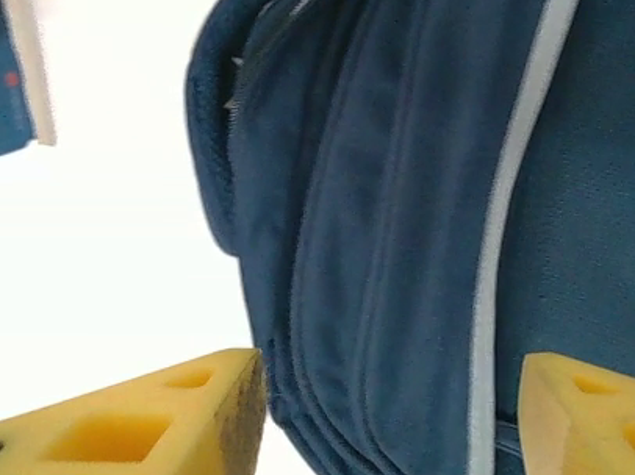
Prompt: Give me the fingertip distance to the bag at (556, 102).
1) 14.5 cm 2) 6.9 cm 3) 3.3 cm 4) 30.4 cm
Response: 1)

